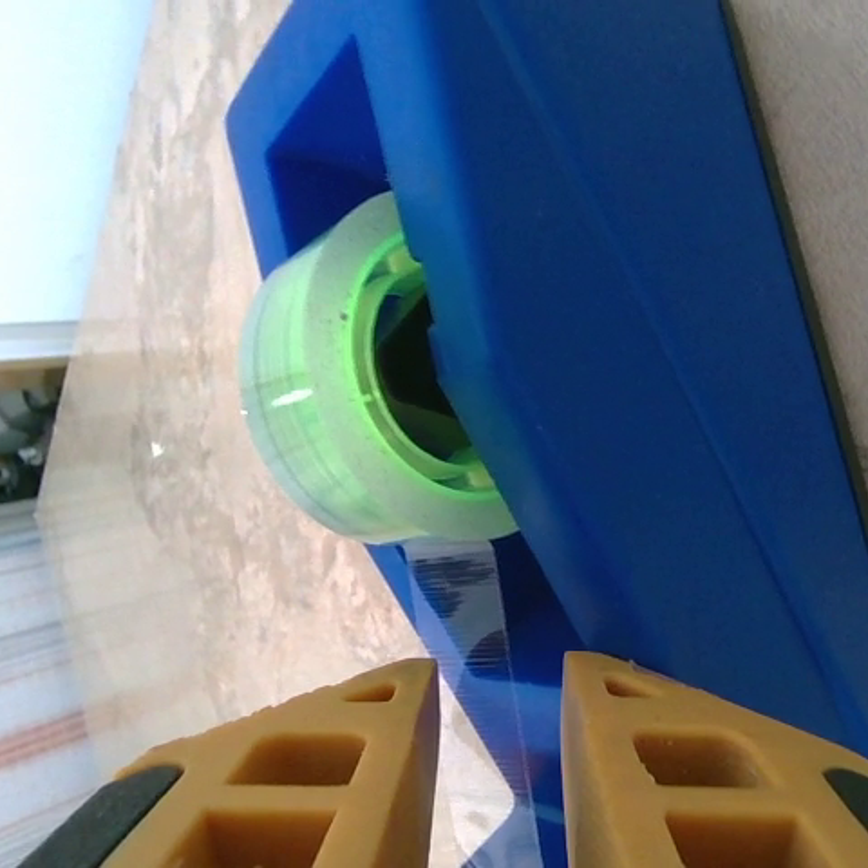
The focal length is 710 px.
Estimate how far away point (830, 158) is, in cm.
11.1
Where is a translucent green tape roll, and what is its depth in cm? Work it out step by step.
Pixel: (355, 429)
Edges: (300, 253), (404, 537)
Apparent size = sqrt((404 - 300)^2 + (537 - 253)^2) = 302 px
Physical size ≈ 3.6 cm
Distance from the camera = focal length * physical size / apparent size = 710 * 3.6 / 302 = 8.5 cm
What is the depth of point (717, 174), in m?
0.10
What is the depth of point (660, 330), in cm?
8.9
